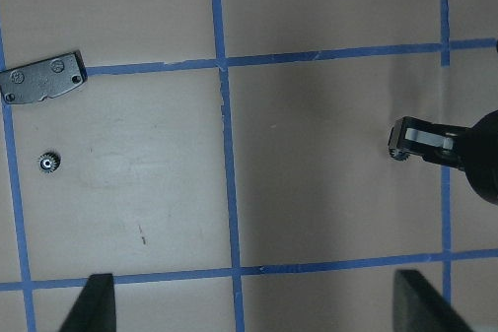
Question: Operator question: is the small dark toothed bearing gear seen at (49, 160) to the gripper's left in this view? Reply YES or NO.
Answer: YES

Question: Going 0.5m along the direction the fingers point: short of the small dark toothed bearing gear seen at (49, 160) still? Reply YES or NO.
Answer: NO

